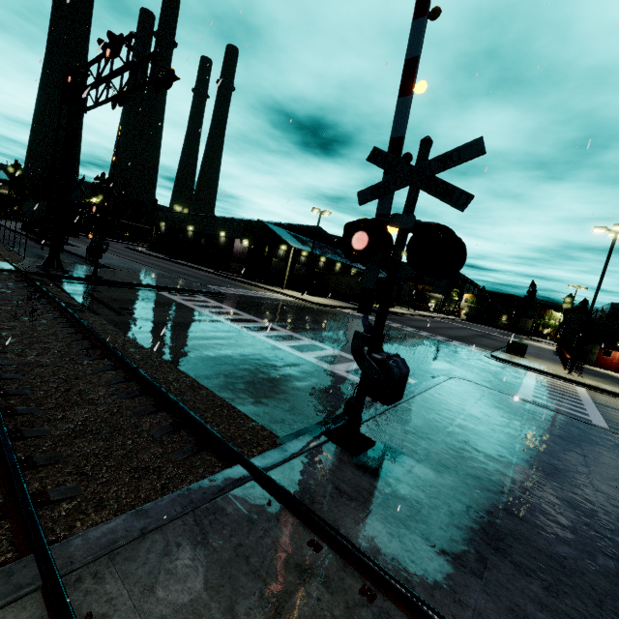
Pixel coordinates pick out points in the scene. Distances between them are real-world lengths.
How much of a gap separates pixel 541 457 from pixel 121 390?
8.59 metres

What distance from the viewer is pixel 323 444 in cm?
514

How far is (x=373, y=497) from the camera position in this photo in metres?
4.12

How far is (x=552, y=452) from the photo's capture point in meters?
7.05

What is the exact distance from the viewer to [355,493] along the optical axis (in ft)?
13.5

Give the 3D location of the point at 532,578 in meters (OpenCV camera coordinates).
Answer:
(2.45, 2.96, 3.40)

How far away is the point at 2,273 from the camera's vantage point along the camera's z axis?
12.7 m

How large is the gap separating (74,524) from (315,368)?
7569mm

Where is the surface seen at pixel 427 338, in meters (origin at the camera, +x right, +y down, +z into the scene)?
(9.57, 2.38, 25.00)

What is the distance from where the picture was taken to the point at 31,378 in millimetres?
5359

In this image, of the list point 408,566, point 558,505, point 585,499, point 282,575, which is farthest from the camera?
point 585,499

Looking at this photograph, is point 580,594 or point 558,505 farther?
point 558,505

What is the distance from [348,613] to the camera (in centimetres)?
260

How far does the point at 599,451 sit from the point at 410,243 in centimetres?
798

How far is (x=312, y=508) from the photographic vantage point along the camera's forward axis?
369 cm

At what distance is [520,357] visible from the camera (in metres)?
24.7

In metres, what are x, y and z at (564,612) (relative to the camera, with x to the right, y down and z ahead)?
(2.53, 3.01, 3.08)

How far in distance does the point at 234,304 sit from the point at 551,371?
21302 mm

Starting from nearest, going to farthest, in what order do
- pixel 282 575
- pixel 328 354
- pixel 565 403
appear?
pixel 282 575 < pixel 328 354 < pixel 565 403

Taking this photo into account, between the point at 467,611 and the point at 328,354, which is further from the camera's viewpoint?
the point at 328,354

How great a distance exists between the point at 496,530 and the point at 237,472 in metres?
3.46

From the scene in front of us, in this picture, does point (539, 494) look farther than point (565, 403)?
No

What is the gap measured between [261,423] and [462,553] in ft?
11.9
